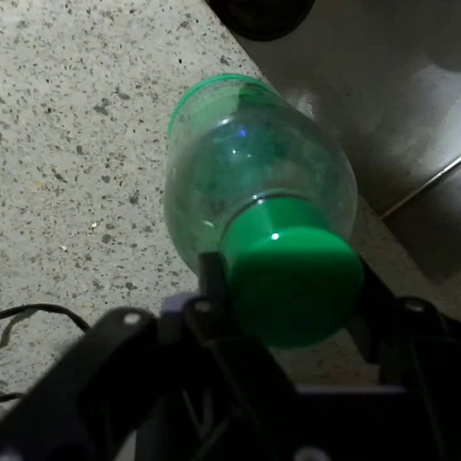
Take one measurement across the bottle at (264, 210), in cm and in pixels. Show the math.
Real size ≈ 7.9 cm
Opposite edges: (165, 217), (356, 204)
Size in pixels = √((356 - 165)² + (217 - 204)²) = 191 px
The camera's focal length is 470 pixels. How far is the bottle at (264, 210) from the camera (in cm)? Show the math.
Depth = focal length × real size / size in pixels = 470 × 7.9 / 191 = 19.4 cm
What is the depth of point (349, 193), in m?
0.191
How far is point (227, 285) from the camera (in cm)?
14.1
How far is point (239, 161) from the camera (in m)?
0.179
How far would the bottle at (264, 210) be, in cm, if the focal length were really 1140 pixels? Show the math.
Depth = focal length × real size / size in pixels = 1140 × 7.9 / 191 = 47.2 cm
